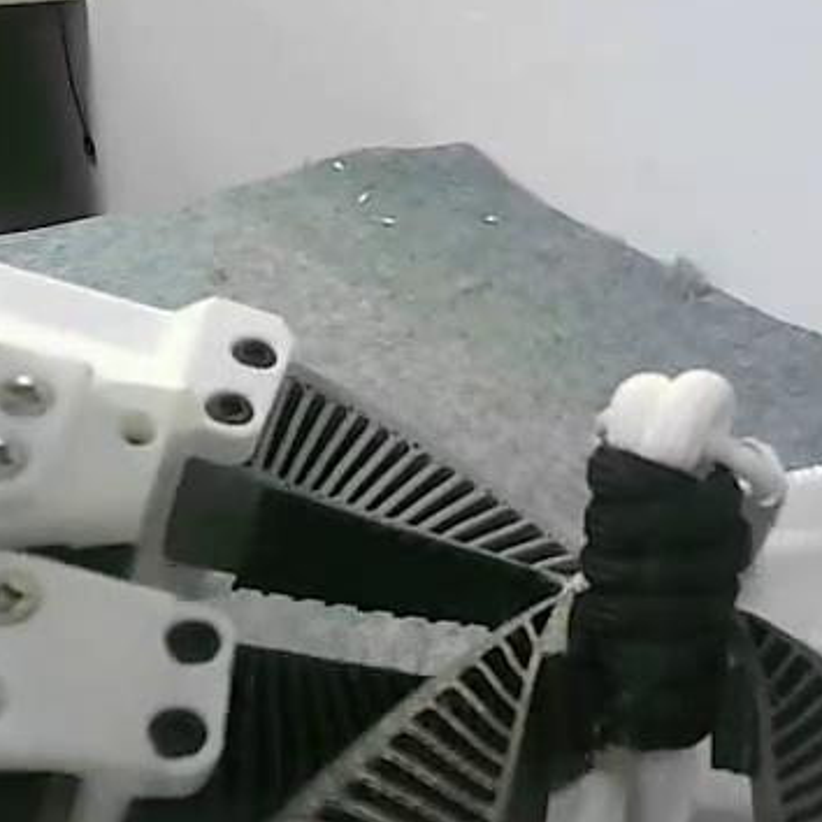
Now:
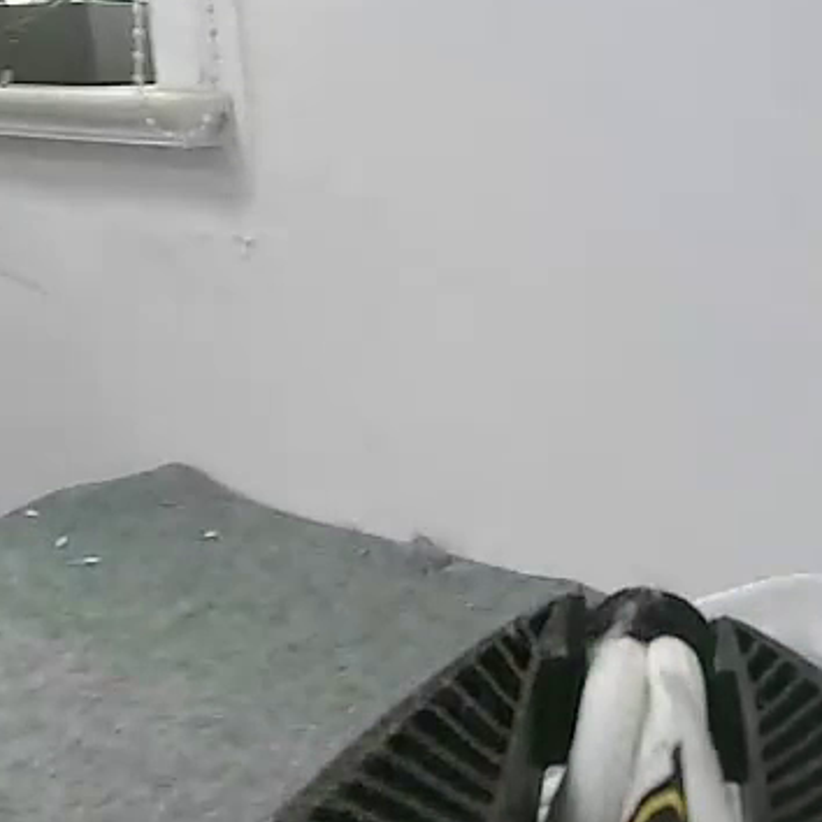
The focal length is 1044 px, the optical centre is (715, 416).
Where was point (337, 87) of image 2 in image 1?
out of view
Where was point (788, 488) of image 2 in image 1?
out of view
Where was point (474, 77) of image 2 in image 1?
out of view
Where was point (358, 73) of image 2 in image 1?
out of view
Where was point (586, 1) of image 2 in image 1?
out of view
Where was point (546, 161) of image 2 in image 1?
out of view
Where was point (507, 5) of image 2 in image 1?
out of view
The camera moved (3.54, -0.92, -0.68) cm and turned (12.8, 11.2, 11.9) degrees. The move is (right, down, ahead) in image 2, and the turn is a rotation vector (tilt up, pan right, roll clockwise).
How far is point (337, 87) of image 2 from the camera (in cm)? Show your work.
In image 1: out of view, so can't triangulate
Depth by eye ≈ 65.0 cm
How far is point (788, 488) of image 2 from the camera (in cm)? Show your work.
In image 1: out of view, so can't triangulate
Depth by eye ≈ 62.8 cm
